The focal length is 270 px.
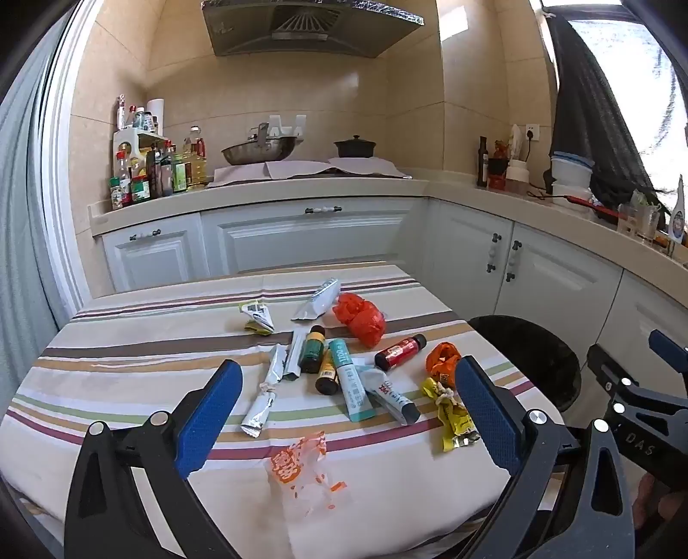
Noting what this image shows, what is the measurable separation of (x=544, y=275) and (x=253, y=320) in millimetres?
658

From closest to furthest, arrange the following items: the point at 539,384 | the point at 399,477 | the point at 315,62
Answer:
the point at 399,477
the point at 539,384
the point at 315,62

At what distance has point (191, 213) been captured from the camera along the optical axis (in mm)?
677

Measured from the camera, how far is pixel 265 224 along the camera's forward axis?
2.582 ft

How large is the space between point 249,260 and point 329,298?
509mm

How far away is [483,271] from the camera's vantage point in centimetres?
73.7

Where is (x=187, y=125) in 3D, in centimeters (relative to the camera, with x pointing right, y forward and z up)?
(-80.5, 95.3, 81.7)

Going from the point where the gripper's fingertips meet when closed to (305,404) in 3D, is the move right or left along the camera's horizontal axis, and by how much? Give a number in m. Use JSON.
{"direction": "left", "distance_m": 0.042}

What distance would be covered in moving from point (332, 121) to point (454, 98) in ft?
2.109

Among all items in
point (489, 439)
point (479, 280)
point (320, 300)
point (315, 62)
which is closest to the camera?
point (489, 439)

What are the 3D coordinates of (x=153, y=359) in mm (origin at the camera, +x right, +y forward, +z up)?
(-263, 276, -96)

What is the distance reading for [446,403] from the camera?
22.0cm

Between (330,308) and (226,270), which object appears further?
(226,270)

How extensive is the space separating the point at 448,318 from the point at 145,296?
58.7 centimetres

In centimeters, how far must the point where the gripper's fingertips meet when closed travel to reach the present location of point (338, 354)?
13.8

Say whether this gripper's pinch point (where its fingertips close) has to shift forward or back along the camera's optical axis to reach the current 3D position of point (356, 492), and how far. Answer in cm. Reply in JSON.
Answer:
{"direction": "forward", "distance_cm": 2.7}

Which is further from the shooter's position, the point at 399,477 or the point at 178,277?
the point at 178,277

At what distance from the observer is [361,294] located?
0.458m

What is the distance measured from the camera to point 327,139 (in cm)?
122.6

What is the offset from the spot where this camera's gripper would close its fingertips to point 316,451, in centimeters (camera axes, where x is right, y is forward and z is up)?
(-2.3, 4.0, -8.8)

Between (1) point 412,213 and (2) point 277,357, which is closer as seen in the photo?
(2) point 277,357

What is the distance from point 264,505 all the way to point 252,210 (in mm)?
767

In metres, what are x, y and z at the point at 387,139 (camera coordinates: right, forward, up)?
(0.227, 1.316, 0.843)

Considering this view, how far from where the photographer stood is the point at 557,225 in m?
0.445

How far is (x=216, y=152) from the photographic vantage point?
107.4 centimetres

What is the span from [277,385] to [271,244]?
633 millimetres

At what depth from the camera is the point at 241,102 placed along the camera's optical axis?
100.0 centimetres
